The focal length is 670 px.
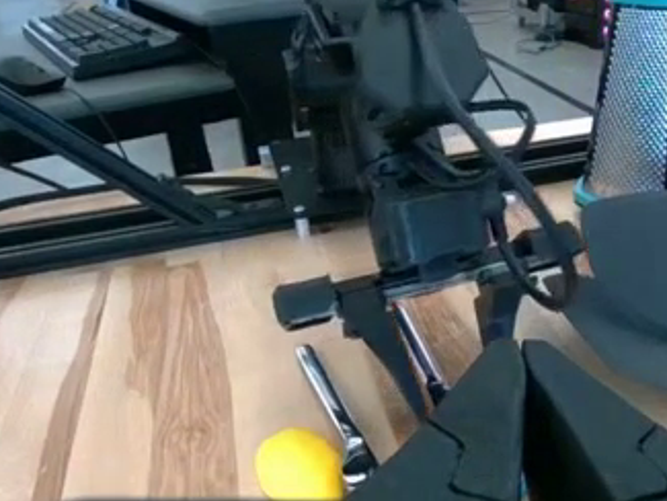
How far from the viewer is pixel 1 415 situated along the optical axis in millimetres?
455

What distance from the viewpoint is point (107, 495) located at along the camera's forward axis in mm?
380

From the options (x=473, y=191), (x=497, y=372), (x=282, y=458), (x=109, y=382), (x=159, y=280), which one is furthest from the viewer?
(x=159, y=280)

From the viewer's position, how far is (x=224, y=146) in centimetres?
101.3

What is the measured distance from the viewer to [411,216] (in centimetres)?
33.9

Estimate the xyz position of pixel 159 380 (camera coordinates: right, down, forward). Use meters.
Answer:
(-0.110, 0.085, 0.463)

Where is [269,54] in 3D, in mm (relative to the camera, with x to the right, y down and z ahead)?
(-79, -259, 914)

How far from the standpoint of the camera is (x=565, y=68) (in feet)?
12.301

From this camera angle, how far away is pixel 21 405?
461 mm

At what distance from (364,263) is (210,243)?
0.152 metres

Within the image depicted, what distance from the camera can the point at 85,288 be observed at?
58.8cm

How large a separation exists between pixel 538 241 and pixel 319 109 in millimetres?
288

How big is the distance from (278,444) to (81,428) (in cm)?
12.8

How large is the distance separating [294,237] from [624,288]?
315 mm

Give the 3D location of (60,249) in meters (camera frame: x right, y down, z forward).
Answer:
(-0.227, -0.001, 0.623)

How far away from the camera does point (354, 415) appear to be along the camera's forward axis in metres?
0.404

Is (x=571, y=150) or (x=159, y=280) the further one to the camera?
(x=571, y=150)

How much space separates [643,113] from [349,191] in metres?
0.273

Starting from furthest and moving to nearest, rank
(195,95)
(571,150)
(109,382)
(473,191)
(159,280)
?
(195,95), (571,150), (159,280), (109,382), (473,191)

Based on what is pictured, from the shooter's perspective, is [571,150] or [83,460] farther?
[571,150]

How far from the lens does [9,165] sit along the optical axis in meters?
0.830

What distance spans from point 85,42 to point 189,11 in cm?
17.1
